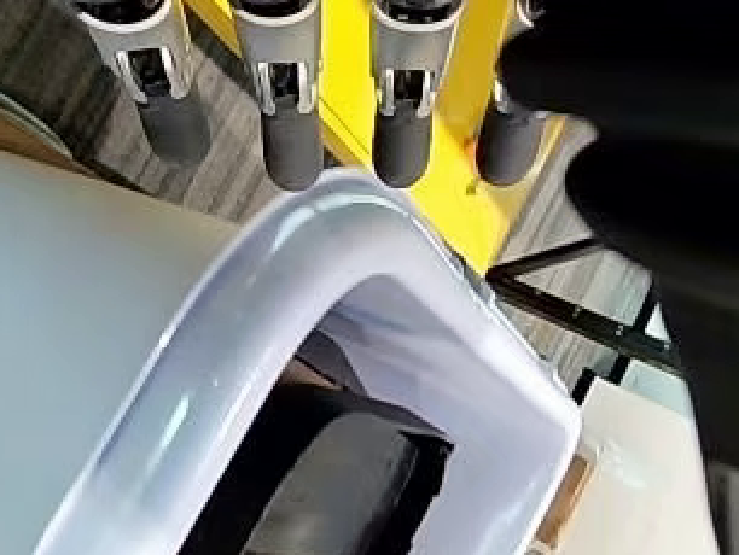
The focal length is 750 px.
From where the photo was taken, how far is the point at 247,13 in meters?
0.132

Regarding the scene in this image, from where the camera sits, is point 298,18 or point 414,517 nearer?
point 298,18

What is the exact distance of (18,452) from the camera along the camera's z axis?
20.7cm

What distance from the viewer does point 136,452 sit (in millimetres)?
164

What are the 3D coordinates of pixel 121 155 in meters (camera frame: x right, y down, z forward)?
(-0.230, -0.112, 0.691)

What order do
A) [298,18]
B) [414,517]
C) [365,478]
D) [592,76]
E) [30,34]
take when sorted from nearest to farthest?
[592,76]
[298,18]
[365,478]
[414,517]
[30,34]

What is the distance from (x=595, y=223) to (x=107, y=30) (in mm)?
88

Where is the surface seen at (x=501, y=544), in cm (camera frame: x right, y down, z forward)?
(8.8, 18.1, 50.4)

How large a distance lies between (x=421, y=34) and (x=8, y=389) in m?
0.167

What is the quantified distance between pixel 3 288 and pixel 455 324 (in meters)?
0.157

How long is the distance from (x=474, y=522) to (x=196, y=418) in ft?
1.269

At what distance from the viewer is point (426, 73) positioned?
0.152m

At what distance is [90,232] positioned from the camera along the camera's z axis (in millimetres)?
239

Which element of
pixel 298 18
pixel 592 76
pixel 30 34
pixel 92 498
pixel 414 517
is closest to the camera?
pixel 592 76

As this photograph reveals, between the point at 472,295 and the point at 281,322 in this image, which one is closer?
the point at 281,322

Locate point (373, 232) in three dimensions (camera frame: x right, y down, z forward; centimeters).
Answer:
(0.1, -1.2, 20.0)

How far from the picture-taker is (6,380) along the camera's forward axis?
0.746ft

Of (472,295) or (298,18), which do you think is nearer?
(298,18)

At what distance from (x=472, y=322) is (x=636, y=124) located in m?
0.224

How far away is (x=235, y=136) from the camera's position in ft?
2.617

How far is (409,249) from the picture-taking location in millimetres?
215

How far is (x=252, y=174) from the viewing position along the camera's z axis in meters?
0.834

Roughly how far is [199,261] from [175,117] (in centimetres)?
4.8
